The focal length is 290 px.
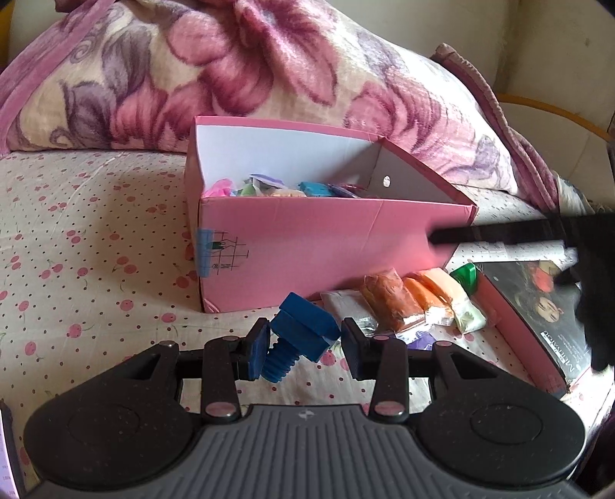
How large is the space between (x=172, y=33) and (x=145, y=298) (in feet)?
1.476

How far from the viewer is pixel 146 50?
34.9cm

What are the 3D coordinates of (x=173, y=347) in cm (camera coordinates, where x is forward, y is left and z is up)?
(8.7, 4.5, -3.1)

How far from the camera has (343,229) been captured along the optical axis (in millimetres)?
212

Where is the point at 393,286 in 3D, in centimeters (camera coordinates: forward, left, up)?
(25.0, -8.0, -2.8)

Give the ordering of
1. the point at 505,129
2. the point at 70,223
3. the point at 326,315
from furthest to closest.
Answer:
the point at 505,129, the point at 70,223, the point at 326,315

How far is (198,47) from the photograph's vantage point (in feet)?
1.209

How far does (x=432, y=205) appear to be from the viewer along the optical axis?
233 millimetres

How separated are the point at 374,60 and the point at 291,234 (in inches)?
19.34

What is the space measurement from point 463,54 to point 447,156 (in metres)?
1.140

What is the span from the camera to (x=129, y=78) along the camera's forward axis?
0.368 m

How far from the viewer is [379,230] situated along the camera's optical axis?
0.752 ft

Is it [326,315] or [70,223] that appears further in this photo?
[70,223]

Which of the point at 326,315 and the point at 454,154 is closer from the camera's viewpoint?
the point at 326,315

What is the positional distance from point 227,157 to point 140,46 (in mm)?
315

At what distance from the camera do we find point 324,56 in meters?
0.423

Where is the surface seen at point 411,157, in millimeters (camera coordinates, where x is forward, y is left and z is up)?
(354, -144, 132)

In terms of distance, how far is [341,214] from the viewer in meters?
0.202

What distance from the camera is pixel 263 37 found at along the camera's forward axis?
0.378 meters

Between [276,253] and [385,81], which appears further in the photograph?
[385,81]

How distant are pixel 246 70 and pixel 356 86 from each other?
0.195 m

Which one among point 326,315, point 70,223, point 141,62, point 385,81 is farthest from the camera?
point 385,81

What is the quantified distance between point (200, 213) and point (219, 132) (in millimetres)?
200
